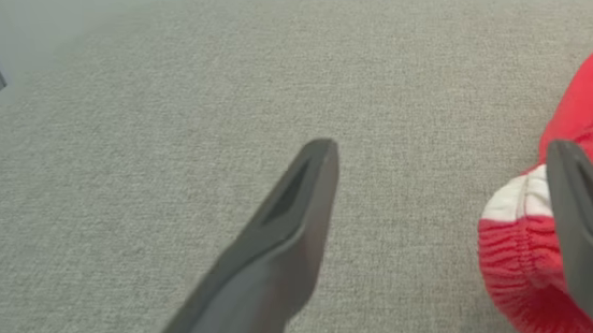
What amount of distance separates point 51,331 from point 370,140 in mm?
153

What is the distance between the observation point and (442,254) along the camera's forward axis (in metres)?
0.209

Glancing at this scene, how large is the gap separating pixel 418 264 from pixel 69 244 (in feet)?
0.494

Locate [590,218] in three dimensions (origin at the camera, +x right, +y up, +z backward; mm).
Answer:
(46, -9, -75)

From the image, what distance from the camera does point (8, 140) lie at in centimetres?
33.7

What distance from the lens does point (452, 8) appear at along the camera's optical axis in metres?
0.389

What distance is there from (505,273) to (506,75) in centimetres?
18.7

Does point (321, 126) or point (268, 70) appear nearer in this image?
point (321, 126)

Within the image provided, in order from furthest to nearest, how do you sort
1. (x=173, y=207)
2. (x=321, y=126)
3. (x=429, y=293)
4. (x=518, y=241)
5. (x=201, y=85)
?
1. (x=201, y=85)
2. (x=321, y=126)
3. (x=173, y=207)
4. (x=429, y=293)
5. (x=518, y=241)

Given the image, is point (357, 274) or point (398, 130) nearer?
point (357, 274)

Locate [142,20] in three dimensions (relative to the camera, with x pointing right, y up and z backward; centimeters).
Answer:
(-12.0, 11.7, -45.0)

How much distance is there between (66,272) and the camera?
24.2 centimetres

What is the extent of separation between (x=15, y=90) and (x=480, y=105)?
0.310 m

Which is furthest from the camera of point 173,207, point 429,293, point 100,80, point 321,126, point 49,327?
point 100,80

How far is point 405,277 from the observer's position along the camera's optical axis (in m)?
0.205

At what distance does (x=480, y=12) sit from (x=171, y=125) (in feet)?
0.772

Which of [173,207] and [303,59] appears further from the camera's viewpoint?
[303,59]

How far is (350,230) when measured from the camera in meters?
0.227

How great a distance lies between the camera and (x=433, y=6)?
394 mm

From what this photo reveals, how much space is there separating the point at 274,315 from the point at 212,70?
0.291 m

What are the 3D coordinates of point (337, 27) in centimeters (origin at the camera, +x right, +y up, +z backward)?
(3.0, 10.1, -38.0)

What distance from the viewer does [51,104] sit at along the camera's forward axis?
359mm

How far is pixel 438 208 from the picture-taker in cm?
22.6
